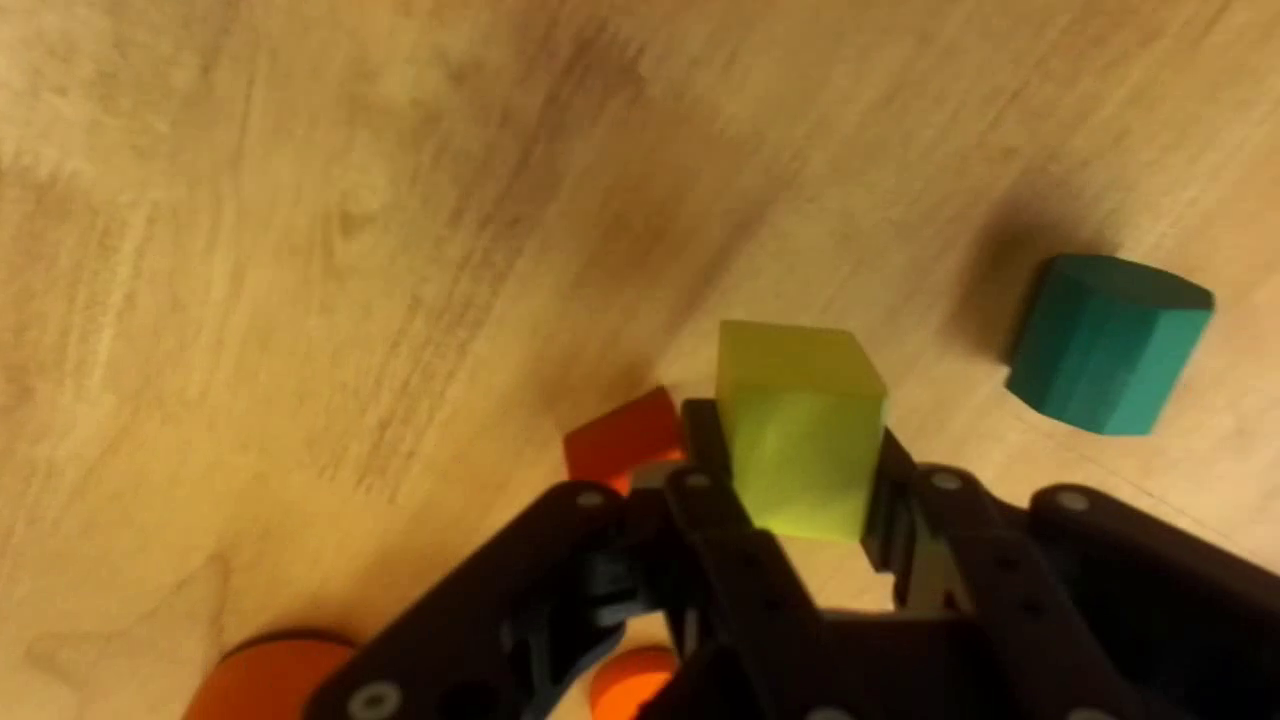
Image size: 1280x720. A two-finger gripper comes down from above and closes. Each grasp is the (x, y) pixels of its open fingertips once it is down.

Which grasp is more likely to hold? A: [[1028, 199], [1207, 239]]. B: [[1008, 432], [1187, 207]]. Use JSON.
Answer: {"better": "B", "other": "slips"}

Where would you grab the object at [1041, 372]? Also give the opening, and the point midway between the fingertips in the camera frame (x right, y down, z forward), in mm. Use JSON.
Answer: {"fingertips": [[994, 422], [1172, 217]], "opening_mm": 72, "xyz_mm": [124, -11, 209]}

